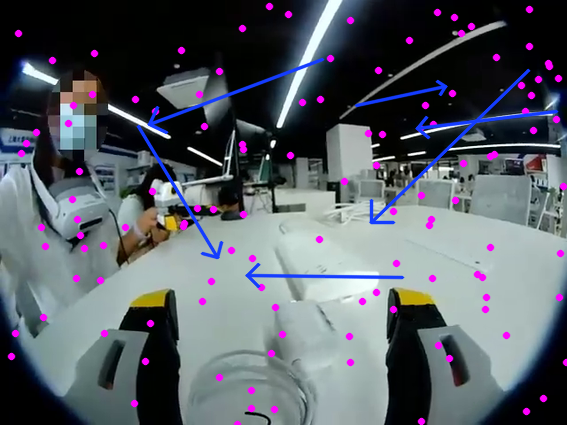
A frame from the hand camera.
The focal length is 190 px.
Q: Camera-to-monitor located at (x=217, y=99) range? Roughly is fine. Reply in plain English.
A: The camera is 0.87 metres from the monitor located at (x=217, y=99).
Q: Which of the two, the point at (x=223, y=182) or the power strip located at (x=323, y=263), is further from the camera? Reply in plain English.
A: The point at (x=223, y=182) is the farther one.
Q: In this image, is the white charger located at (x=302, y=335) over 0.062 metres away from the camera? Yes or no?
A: Yes.
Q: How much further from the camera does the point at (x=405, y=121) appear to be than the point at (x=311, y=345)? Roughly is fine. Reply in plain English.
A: Depth difference is 3.44 metres.
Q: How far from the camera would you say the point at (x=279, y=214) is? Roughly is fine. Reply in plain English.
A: Around 0.78 metres.
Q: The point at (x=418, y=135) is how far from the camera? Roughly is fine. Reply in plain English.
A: Estimated at 3.88 metres.
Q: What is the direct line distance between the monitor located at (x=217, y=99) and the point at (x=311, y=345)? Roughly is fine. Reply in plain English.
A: Roughly 1.12 metres.
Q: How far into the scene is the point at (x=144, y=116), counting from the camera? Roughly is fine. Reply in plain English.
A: The point at (x=144, y=116) sits about 2.85 metres away.
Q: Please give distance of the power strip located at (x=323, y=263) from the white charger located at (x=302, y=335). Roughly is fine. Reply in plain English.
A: About 0.12 metres apart.
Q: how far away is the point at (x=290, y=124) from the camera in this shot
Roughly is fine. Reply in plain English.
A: About 4.93 metres.
